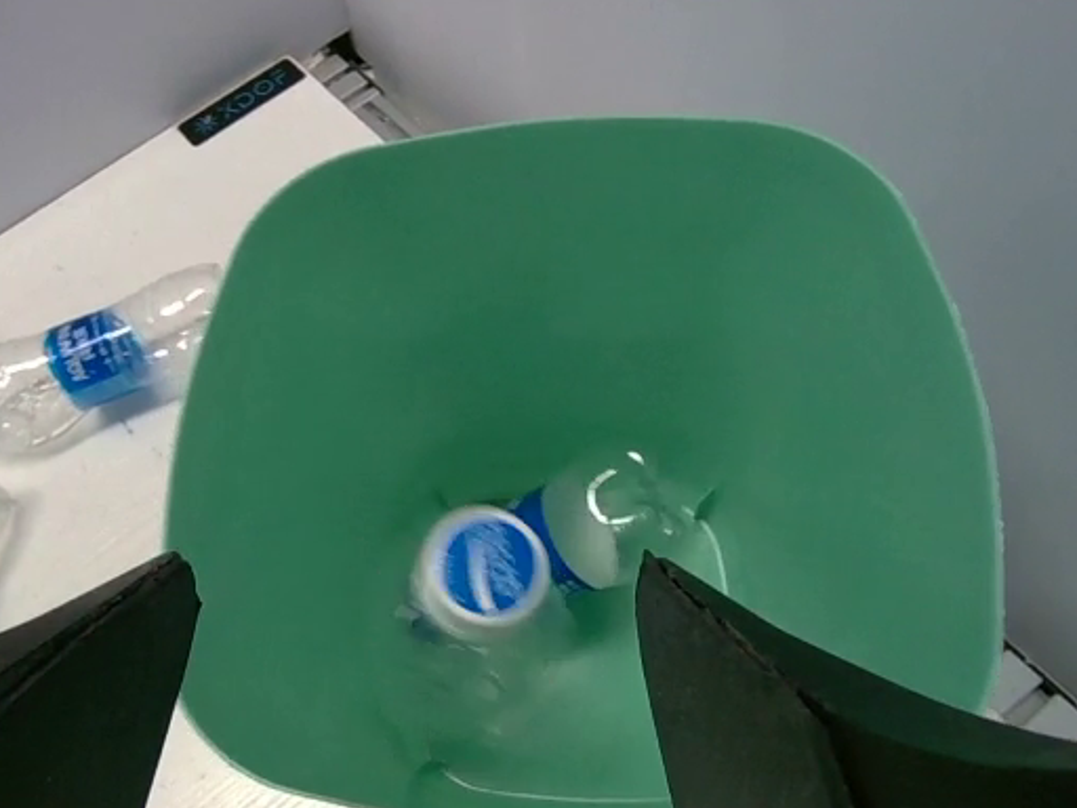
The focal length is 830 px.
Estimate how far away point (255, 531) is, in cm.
27.4
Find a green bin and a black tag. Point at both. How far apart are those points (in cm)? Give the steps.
Green bin: at (455, 314), depth: about 33.6 cm
Black tag: at (282, 74), depth: about 67.5 cm
Offset in the image plane: about 30.3 cm
Depth offset = 67.5 - 33.6 = 33.9 cm
Straight-line distance = sqrt(offset in the image plane^2 + depth offset^2) = sqrt(30.3^2 + 33.9^2) = 45.5 cm
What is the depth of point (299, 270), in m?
0.28
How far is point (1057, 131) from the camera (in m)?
0.28
